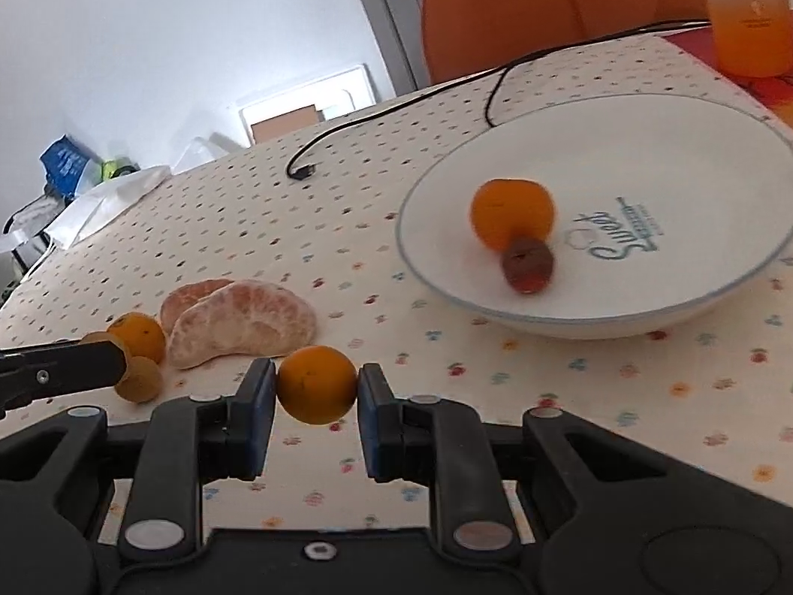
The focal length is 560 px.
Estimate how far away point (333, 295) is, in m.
0.323
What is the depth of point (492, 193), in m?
0.265
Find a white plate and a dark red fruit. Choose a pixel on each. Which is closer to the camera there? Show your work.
White plate: at (756, 165), depth ≈ 21.4 cm
Dark red fruit: at (527, 264), depth ≈ 23.9 cm
Depths: 21.4 < 23.9
Closer to the camera: white plate
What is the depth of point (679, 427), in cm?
16.1
